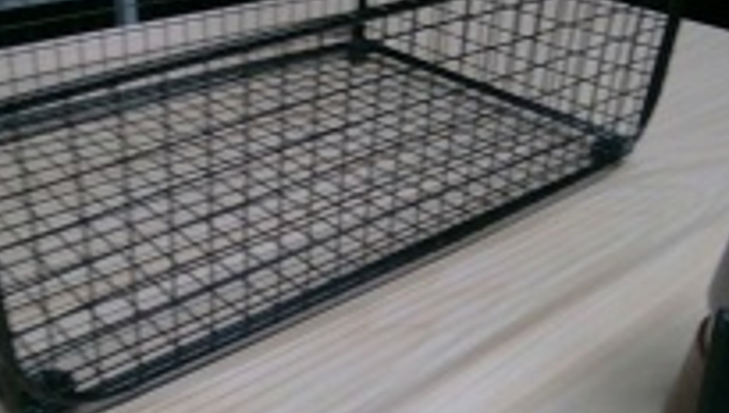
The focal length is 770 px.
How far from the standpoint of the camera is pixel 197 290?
0.909 ft

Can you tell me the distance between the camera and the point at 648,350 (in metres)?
0.276

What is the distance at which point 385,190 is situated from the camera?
0.357 m

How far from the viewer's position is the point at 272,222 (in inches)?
12.72

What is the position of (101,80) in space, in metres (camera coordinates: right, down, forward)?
(-0.062, -0.030, 0.179)

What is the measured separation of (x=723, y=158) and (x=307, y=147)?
0.704 feet

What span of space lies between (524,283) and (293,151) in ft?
0.454

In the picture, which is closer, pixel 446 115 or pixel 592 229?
pixel 592 229

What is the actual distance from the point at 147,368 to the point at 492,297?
132 millimetres

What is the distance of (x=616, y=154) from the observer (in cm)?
39.7

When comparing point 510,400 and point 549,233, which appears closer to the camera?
point 510,400

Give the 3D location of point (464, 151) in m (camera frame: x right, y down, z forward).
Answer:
(0.048, -0.027, 0.402)

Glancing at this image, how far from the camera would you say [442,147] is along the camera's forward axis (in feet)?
1.323

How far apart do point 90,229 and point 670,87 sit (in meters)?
0.375

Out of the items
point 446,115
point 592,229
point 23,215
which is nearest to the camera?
point 23,215

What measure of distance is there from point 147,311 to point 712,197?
0.273 m

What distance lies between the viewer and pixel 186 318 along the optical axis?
26.0cm

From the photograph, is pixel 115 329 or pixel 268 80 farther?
pixel 268 80

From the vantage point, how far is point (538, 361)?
0.266 metres

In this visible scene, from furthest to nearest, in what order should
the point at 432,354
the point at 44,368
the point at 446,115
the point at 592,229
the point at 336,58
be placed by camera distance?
1. the point at 336,58
2. the point at 446,115
3. the point at 592,229
4. the point at 432,354
5. the point at 44,368

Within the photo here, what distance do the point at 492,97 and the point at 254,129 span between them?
149 millimetres

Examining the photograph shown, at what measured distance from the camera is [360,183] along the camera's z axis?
0.360 meters

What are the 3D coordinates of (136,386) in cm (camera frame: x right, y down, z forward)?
(-7.1, 5.6, 23.0)
